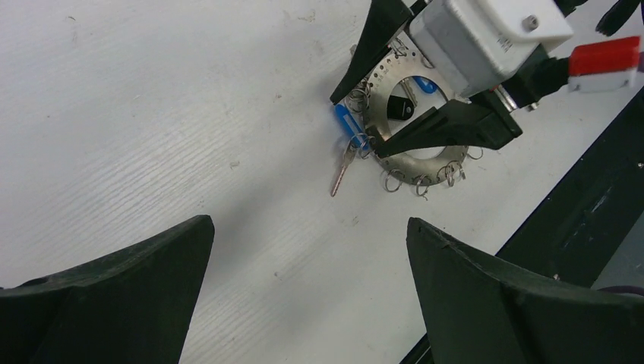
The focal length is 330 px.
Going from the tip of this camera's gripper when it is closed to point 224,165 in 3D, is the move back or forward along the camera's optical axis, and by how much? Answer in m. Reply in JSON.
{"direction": "forward", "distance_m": 0.118}

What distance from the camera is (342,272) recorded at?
299 mm

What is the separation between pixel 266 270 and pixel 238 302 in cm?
3.4

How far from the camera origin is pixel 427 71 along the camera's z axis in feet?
1.135

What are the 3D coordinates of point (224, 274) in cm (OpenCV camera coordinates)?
(-7.7, 7.1, 26.2)

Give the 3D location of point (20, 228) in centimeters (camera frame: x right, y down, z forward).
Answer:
(-20.1, 2.8, 21.7)

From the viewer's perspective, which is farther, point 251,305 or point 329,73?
point 329,73

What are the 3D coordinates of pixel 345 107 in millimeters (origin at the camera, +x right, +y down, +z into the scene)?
(23, -74, 309)

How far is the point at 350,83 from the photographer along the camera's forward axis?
252 millimetres

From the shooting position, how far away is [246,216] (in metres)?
0.271

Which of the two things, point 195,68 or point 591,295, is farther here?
point 195,68

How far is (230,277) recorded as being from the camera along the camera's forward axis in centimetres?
26.4

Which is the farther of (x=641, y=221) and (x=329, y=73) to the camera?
(x=641, y=221)

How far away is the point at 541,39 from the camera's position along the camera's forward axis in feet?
0.409

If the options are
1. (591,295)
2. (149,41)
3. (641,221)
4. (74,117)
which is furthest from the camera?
(641,221)

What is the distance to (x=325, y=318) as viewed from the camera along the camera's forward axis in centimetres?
29.0

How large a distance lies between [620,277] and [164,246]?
1.899 feet

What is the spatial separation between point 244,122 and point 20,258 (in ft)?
0.591

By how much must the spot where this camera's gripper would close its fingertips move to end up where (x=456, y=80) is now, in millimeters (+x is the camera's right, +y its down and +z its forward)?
(62, -61, -13)

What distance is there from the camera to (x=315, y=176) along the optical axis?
0.295m

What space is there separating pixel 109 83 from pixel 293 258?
196 mm

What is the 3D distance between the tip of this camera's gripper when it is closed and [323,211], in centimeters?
14.7

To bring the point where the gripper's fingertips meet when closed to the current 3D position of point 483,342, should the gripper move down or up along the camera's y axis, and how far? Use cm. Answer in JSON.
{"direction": "down", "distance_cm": 2.1}

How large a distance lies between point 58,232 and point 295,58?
0.748ft

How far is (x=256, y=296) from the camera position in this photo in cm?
27.0

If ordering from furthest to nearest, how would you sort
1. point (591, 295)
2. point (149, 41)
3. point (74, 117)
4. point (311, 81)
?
1. point (311, 81)
2. point (149, 41)
3. point (74, 117)
4. point (591, 295)

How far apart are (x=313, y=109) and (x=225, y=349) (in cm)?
21.4
